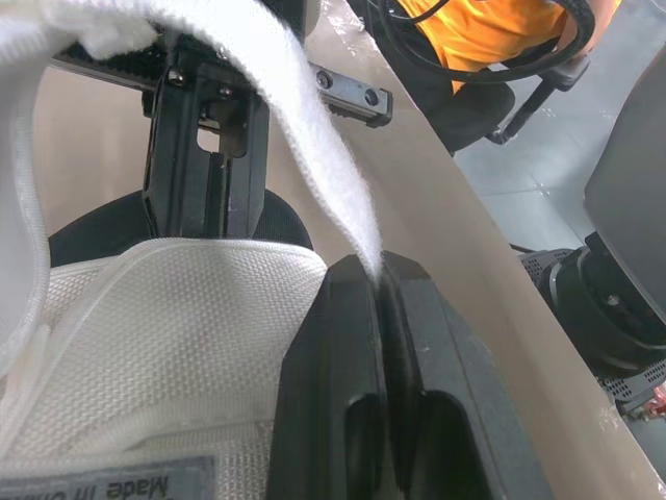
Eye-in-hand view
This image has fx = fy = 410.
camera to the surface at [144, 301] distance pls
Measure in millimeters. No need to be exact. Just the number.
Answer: 92
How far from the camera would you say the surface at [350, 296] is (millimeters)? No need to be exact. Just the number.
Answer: 71
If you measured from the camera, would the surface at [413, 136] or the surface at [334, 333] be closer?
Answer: surface at [334, 333]
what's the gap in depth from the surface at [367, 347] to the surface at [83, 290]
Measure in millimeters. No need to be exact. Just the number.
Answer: 34
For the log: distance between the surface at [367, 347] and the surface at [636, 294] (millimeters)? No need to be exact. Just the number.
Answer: 294
